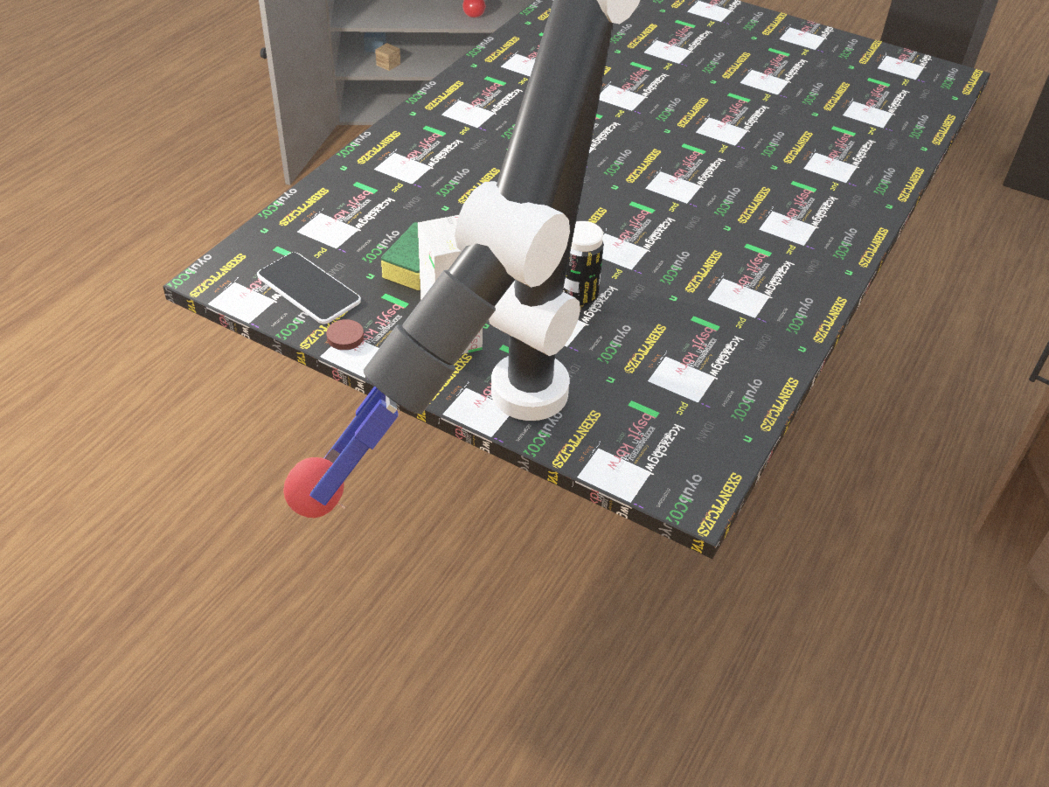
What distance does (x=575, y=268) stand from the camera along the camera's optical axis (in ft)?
5.238

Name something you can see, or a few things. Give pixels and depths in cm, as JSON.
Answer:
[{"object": "phone", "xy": [309, 288], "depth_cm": 164.5}]

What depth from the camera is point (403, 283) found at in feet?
5.465

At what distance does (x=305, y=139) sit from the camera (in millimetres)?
2974

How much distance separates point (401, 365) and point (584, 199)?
0.817 meters

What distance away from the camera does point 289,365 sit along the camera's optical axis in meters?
2.473

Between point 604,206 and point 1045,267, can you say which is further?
point 1045,267

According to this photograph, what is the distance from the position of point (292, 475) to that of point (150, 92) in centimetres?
247.5

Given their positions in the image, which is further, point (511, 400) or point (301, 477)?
point (511, 400)

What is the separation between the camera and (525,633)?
2.012 meters

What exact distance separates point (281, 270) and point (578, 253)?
0.457 meters

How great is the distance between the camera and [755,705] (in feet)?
6.324

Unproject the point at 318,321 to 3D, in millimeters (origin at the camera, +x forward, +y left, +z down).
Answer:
(1602, 301, -105)

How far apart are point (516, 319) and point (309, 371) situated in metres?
1.184

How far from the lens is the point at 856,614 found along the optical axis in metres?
2.066

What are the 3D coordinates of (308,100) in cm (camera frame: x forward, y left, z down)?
(293.2, 57.8, -78.4)

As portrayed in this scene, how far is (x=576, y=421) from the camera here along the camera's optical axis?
1.487 meters

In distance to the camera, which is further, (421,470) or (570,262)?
(421,470)
